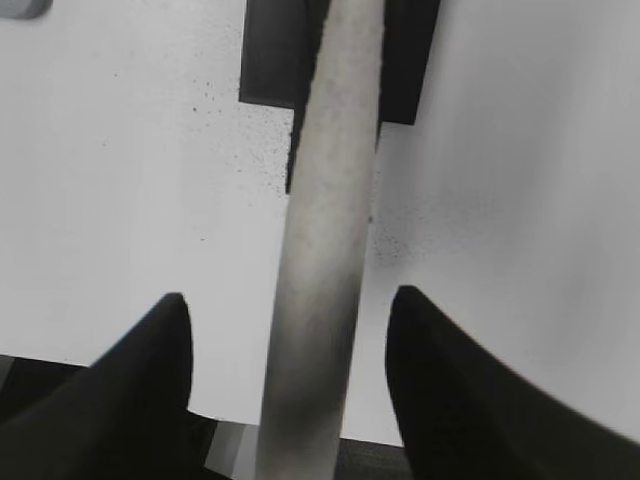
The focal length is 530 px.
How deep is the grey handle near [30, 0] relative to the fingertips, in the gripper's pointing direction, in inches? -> 6 in
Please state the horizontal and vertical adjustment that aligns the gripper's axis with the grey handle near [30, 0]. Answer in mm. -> 106 mm to the left, then 65 mm up
